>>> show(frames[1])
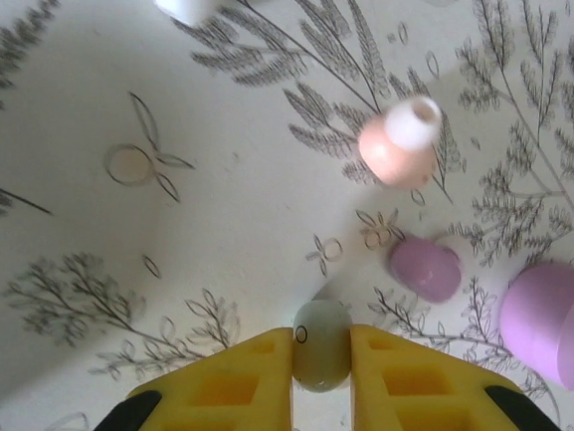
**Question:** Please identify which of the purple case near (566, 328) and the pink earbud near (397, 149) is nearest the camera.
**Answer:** The pink earbud

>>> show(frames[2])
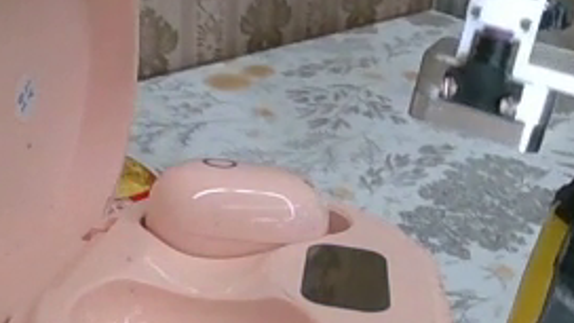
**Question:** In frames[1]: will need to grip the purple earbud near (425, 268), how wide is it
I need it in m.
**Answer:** 0.019 metres

